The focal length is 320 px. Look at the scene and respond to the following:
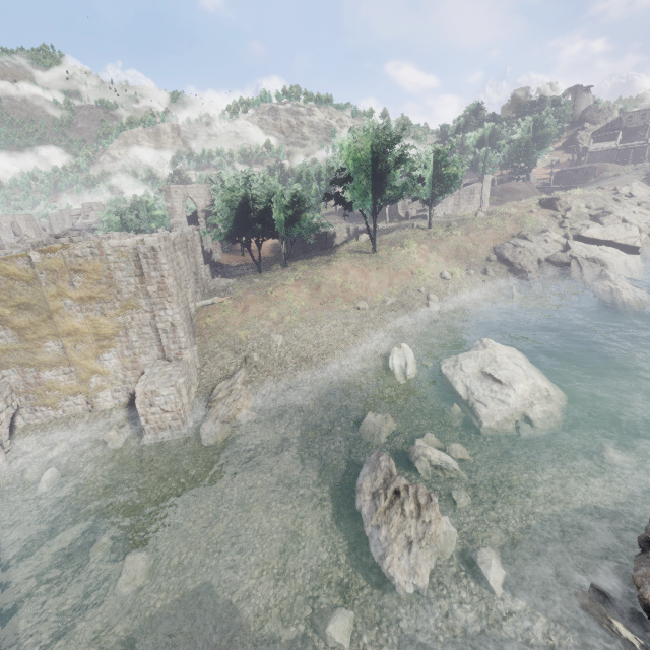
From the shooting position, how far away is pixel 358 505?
40.3 feet

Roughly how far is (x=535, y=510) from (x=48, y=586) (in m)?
17.8

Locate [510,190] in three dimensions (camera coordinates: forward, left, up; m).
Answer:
(54.03, -30.81, 22.37)

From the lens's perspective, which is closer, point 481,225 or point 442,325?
point 442,325

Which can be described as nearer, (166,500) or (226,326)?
(166,500)

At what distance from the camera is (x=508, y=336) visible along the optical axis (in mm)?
24688

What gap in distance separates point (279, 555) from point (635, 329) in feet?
98.4

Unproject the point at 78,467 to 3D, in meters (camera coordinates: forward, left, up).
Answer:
(16.28, 12.34, -7.15)

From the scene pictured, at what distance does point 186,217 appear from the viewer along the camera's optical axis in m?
44.9

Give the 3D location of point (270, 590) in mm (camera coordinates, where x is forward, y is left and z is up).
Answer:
(10430, 1744, -8523)

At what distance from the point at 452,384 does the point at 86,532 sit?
61.1 feet

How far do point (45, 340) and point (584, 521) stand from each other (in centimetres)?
2554

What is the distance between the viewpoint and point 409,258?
33594mm

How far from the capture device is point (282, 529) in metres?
12.3

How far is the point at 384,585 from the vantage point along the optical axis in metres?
10.1

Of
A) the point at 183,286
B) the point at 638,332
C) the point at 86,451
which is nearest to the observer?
the point at 86,451

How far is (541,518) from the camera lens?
37.7 ft

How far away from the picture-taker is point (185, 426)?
685 inches

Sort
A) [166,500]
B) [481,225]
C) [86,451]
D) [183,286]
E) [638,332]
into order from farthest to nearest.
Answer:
[481,225], [638,332], [183,286], [86,451], [166,500]

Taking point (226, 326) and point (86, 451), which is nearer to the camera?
point (86, 451)

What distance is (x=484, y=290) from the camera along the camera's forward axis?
103 ft

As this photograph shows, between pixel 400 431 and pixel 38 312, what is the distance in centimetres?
1987

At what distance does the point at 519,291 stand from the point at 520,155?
45175 millimetres
